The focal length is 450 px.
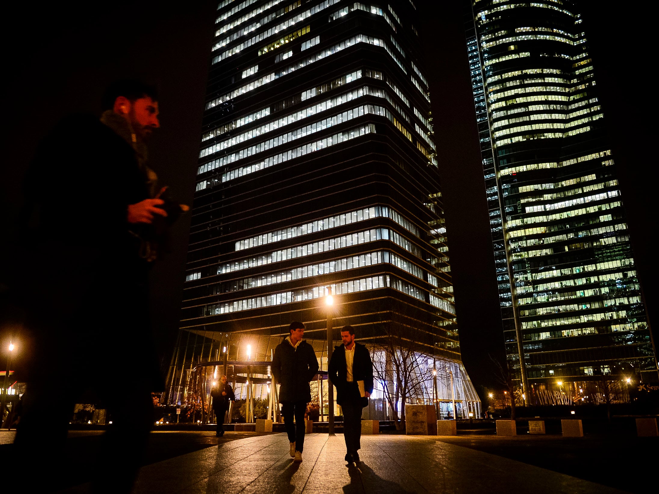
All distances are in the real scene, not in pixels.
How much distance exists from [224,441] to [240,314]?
60.6 metres

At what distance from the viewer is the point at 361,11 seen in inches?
3139

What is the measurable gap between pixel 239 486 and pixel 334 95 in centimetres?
7836

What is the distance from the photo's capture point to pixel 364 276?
63021 millimetres

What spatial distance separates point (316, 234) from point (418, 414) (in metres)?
52.1

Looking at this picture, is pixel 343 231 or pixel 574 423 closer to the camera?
pixel 574 423

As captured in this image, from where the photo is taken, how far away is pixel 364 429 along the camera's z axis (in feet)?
66.1

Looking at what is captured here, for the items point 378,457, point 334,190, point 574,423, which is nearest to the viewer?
point 378,457

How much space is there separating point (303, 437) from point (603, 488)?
3.64 m

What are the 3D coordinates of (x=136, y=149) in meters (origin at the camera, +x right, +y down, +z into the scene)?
(-0.96, -0.48, 2.20)

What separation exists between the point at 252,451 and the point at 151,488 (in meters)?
4.28

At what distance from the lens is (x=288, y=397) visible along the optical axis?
6710mm

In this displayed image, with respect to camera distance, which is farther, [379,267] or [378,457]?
[379,267]

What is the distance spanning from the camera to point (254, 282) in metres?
72.0

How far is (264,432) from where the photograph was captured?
18960 millimetres

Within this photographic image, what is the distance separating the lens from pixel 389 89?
77106mm

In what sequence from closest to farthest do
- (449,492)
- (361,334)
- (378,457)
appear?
1. (449,492)
2. (378,457)
3. (361,334)

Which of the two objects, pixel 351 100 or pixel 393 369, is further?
pixel 351 100

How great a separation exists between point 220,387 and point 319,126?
66.7 m

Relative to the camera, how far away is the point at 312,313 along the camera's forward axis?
6397 cm

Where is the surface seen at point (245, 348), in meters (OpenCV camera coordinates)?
(-10.29, 12.48, 54.38)

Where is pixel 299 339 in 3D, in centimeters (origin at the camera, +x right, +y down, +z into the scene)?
(-48, 149, 717)

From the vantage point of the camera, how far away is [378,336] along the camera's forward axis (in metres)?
53.2
